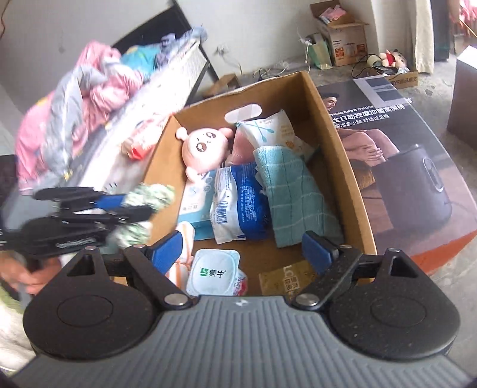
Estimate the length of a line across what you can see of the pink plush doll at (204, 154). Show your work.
Actual size: about 9.3 cm
Edge pixels: (204, 128), (204, 173)
Size in the image = 173 - 128 = 45 px
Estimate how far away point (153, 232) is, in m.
0.33
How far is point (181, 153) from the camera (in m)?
0.46
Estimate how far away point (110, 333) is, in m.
0.04
